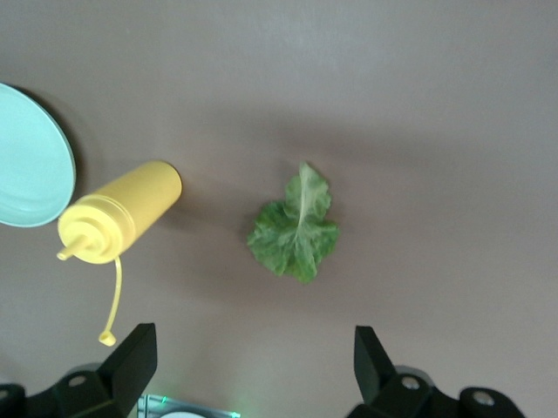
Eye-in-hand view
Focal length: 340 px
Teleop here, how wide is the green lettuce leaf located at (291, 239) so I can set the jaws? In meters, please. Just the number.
0.108
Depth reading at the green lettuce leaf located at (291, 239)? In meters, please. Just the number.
0.453
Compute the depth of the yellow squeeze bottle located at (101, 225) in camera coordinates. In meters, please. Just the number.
0.307
